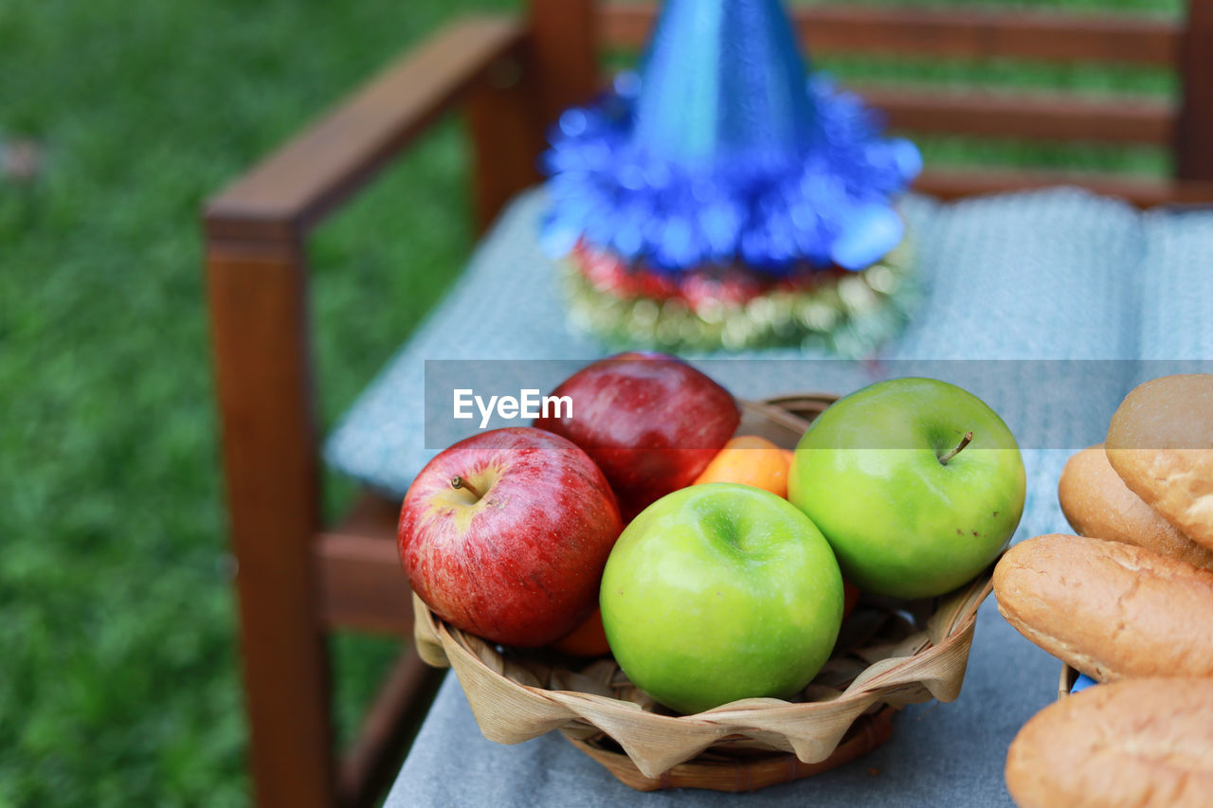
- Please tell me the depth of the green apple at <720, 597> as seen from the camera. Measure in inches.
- The camera is 21.4 inches from the green apple at <720, 597>.
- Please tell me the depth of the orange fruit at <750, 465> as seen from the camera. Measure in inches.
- The camera is 24.6 inches from the orange fruit at <750, 465>.
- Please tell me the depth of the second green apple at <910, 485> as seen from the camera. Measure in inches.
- The camera is 22.5 inches from the second green apple at <910, 485>.
